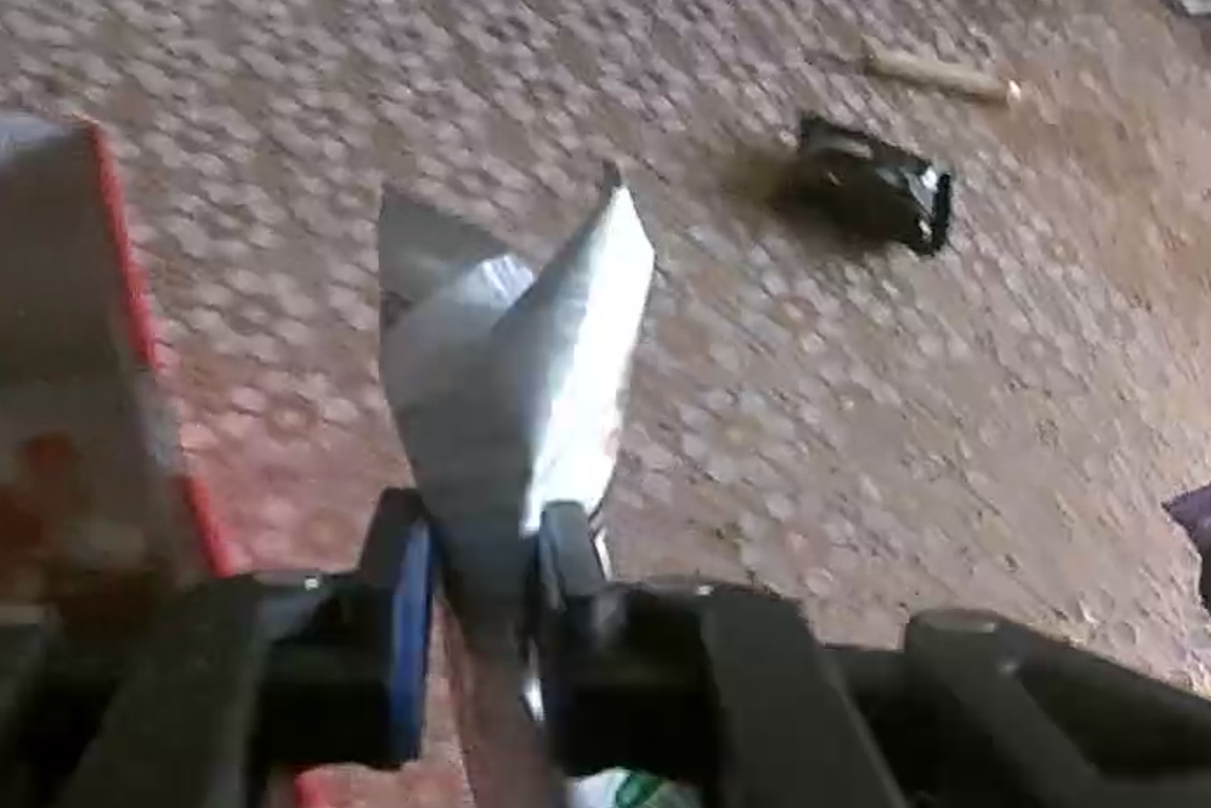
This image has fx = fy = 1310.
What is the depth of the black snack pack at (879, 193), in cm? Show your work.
Physical size ≈ 7.3 cm
Edges: (791, 153), (951, 227)
Size in the image = √((951 − 791)² + (227 − 153)²) = 176 px
Depth = focal length × physical size ÷ size in the image = 1310 × 7.3 ÷ 176 = 54.3 cm
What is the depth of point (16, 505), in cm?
34.7
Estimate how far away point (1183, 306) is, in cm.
52.3
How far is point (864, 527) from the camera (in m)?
0.417
